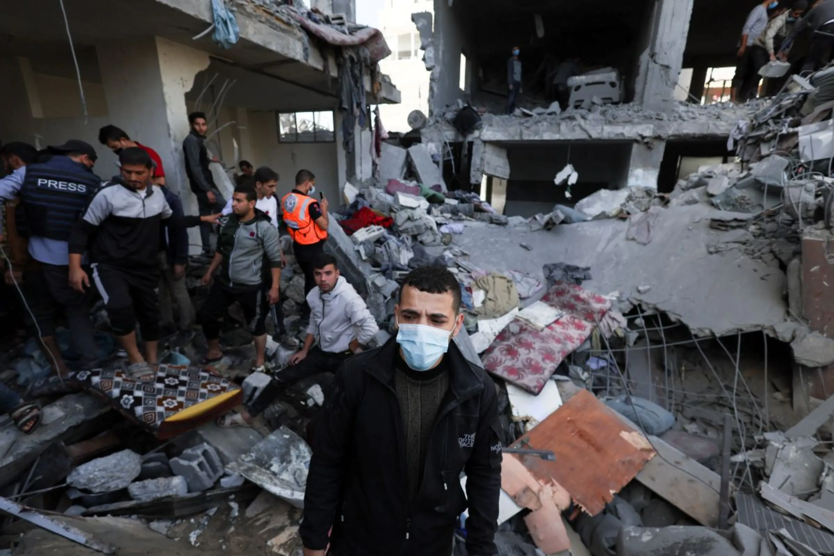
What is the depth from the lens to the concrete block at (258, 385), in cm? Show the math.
Opposite edges: (267, 374), (243, 402)
Real span parallel to the image plane ≈ 32.3 cm
Span in the image = √((267 - 243)² + (402 - 374)²) = 37 px
Focal length ≈ 400 px
Distance from the camera = focal length · real span / span in the image = 400 · 32.3 / 37 = 349.2 cm
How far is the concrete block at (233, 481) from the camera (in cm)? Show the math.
Opposite edges: (218, 482), (245, 478)
Real span parallel to the image plane ≈ 18.2 cm
Span in the image = √((245 - 218)² + (482 - 478)²) = 27 px
Distance from the camera = focal length · real span / span in the image = 400 · 18.2 / 27 = 269.6 cm
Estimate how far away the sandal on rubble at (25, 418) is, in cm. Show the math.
Opposite edges: (15, 426), (40, 409)
Real span parallel to the image plane ≈ 19.9 cm
Span in the image = √((40 - 15)² + (426 - 409)²) = 30 px
Distance from the camera = focal length · real span / span in the image = 400 · 19.9 / 30 = 265.3 cm
